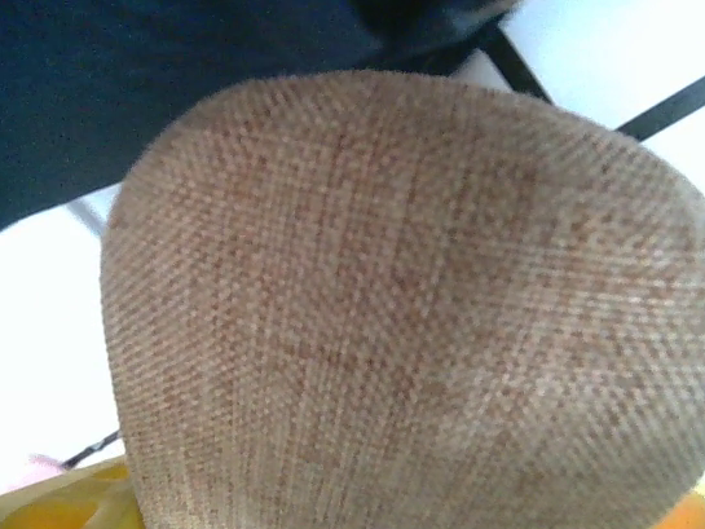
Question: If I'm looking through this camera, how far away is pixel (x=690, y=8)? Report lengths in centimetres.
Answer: 7.0

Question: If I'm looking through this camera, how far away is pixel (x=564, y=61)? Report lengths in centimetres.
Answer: 7.8

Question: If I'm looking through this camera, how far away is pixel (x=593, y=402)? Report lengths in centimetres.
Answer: 4.5

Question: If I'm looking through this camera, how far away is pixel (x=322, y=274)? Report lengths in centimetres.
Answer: 4.5

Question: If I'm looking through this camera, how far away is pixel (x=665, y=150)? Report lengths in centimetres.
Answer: 8.0

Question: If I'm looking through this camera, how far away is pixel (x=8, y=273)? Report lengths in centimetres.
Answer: 15.3

